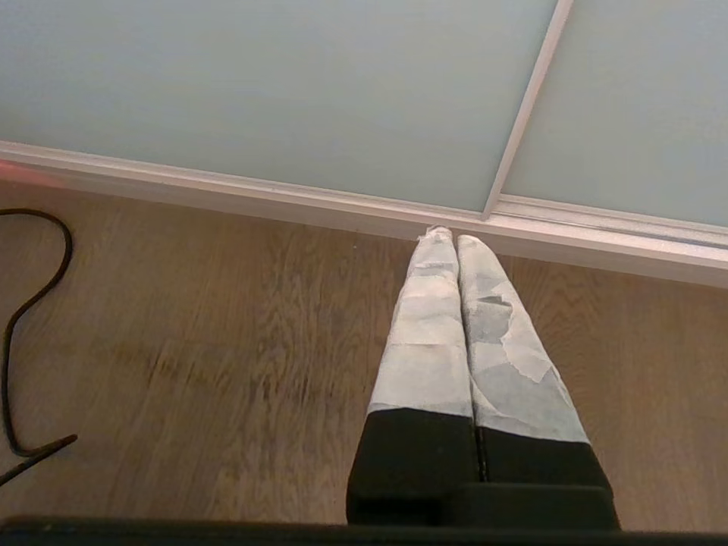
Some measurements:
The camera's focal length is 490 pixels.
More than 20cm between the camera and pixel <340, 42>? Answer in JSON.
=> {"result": true}
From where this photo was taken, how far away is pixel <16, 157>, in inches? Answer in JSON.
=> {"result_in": 32.5}
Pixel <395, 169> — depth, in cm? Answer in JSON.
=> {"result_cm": 68.2}
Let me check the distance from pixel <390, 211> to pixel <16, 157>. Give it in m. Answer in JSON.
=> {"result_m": 0.602}
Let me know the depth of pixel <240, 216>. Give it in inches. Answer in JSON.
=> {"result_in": 33.1}
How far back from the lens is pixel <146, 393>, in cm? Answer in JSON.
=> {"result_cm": 71.8}
